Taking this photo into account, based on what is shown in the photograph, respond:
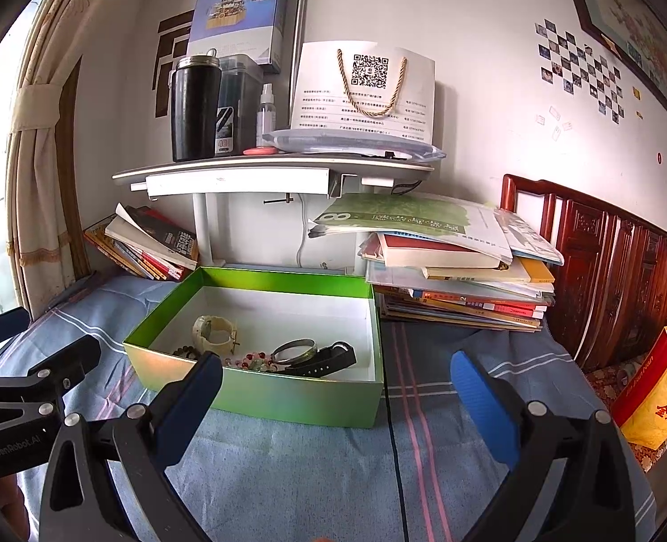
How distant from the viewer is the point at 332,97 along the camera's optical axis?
15.07 inches

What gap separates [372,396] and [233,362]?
0.19 meters

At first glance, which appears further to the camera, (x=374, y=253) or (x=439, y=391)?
(x=374, y=253)

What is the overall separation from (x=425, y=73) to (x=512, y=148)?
0.967ft

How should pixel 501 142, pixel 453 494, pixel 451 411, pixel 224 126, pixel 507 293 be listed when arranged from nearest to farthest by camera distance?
pixel 453 494 < pixel 451 411 < pixel 507 293 < pixel 224 126 < pixel 501 142

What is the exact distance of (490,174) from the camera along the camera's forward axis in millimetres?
527

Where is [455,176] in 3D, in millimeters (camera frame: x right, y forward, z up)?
(269, 541, 210)

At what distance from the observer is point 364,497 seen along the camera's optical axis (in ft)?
0.57

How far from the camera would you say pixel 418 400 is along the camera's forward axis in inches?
10.91

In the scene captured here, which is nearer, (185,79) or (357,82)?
(185,79)

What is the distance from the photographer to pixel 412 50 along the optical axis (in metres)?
0.43

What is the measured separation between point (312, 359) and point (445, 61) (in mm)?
630

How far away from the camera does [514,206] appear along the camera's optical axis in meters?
0.55

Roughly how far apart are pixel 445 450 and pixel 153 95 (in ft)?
2.85

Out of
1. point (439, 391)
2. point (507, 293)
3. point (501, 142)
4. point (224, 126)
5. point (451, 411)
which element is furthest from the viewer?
point (501, 142)

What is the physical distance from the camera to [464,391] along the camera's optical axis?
9.0 cm

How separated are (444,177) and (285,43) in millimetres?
455

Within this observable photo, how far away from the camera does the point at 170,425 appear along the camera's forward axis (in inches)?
2.41

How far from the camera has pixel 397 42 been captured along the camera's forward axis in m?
0.42

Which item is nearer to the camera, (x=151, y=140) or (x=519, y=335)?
(x=519, y=335)

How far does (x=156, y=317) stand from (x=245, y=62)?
1.340 ft

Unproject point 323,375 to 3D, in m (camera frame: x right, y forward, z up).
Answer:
(-0.012, 0.291, -0.117)

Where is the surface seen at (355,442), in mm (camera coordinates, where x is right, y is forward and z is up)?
(21, 229, -166)
